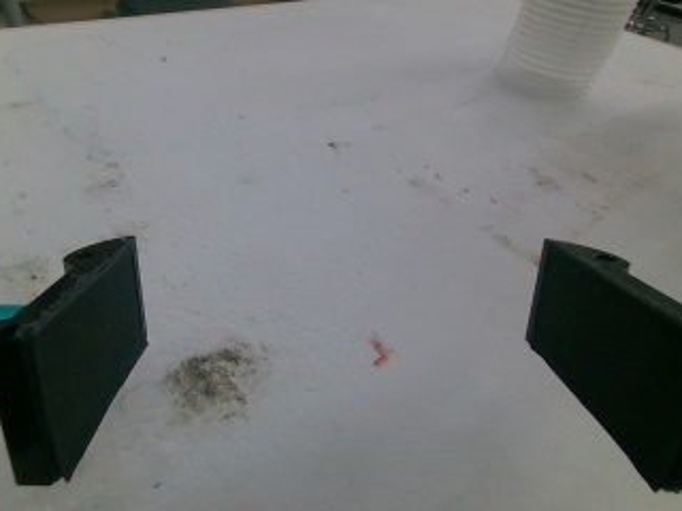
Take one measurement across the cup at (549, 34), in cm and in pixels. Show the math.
Physical size: about 6.7 cm
Edges: (515, 22), (607, 57)
Size in pixels = sqrt((607 - 515)^2 + (57 - 22)^2) = 98 px
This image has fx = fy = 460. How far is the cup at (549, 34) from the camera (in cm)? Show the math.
Depth = focal length * physical size / size in pixels = 460 * 6.7 / 98 = 31.4 cm
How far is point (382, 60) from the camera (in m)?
0.37
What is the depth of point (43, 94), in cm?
26.7
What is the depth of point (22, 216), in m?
0.18
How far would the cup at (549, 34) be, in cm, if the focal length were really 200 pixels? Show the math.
Depth = focal length * physical size / size in pixels = 200 * 6.7 / 98 = 13.7 cm
